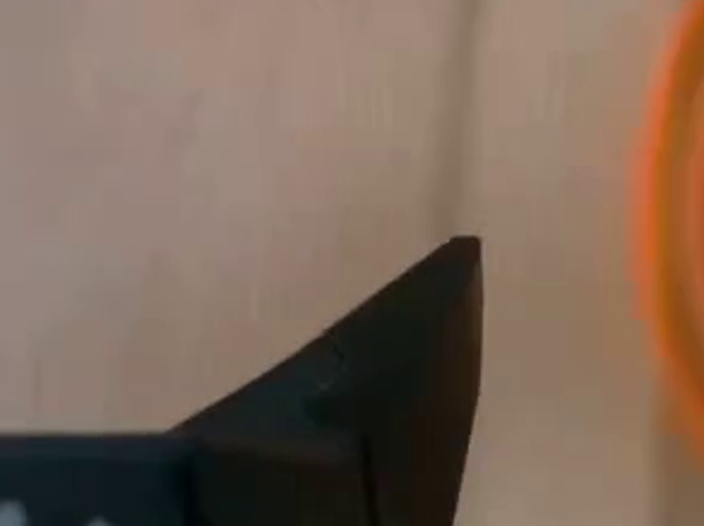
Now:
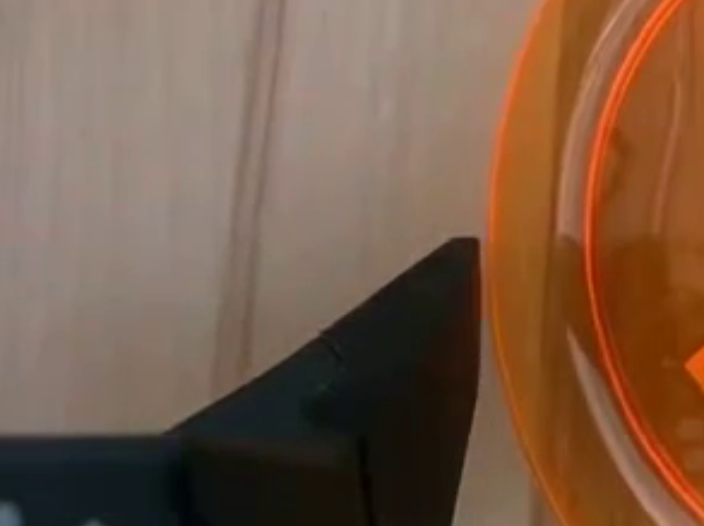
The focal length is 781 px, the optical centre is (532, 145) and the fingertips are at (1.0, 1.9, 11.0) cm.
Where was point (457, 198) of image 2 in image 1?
[603, 187]
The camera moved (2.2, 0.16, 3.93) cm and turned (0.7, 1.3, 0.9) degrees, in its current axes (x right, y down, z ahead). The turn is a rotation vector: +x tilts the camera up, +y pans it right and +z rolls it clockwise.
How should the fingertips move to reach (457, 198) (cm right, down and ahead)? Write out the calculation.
In image 1: (603, 187)
Lens distortion: small
Corrected for the turn = (603, 187) rotated by (-0.7, -1.3, -0.9) degrees = (586, 196)
Disparity in x = 586 − 457 = 129 px
Pixels from centre = 586 − 532 = 54 px
Depth = (focal length × move right − pixels from centre × move ahead) / disparity = (781 × 2.2 − 54 × 3.93) / 129 = (1718.2 − 212.22) / 129 = 1505.98 / 129 = 11.7 cm
Right of the camera = (x − centre x) × depth / focal length = (457 − 532) × 11.7 / 781 = -1.1 cm
Down from the camera = (y − centre y) × depth / focal length = (198 − 145) × 11.7 / 781 = 0.8 cm
Offset = (right, down, depth) − fingertips = (-1.1, 0.8, 11.7) − (1.0, 1.9, 11.0) = (-2.1, -1.1, 0.7) cm
Between the fingers? maybe
